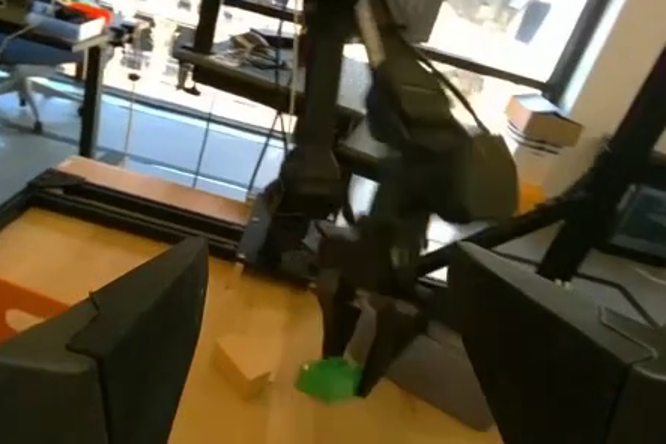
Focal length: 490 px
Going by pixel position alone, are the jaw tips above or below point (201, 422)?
Above.

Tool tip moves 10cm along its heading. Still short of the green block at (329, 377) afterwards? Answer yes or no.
Yes.

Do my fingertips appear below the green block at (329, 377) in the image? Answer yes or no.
No.

